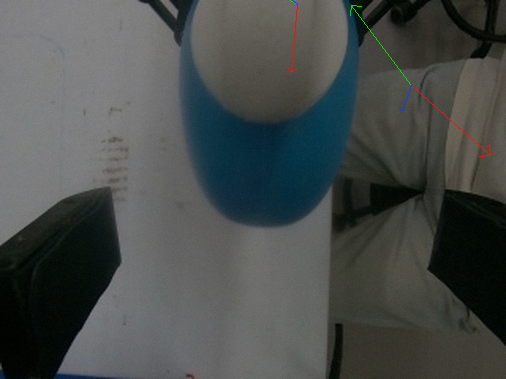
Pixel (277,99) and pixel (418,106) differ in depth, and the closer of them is pixel (277,99).
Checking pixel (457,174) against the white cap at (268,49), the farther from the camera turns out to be pixel (457,174).
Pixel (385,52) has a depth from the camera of 1.032 m.
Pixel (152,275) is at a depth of 0.373 m.
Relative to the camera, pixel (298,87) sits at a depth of 0.076 m.
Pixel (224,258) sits 0.373 m from the camera.
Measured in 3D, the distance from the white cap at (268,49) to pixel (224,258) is 0.318 m.
